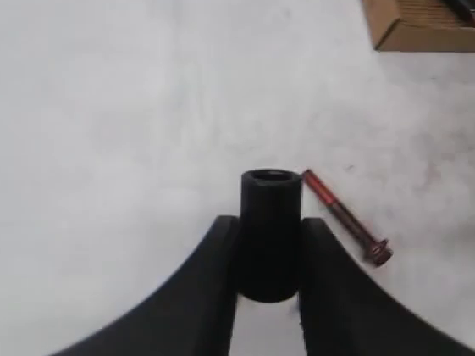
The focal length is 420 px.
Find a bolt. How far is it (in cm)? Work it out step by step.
Location: (377, 250)
Edge pixels: (301, 175), (386, 260)
Apparent size = sqrt((386 - 301)^2 + (260 - 175)^2) = 120 px
True size: about 7.4 cm
Depth = focal length * true size / apparent size = 420 * 7.4 / 120 = 25.9 cm
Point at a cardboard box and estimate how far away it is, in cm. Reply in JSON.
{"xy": [435, 30], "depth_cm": 30.9}
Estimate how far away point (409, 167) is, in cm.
29.6
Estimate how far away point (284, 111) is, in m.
0.293
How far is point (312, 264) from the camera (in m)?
0.093
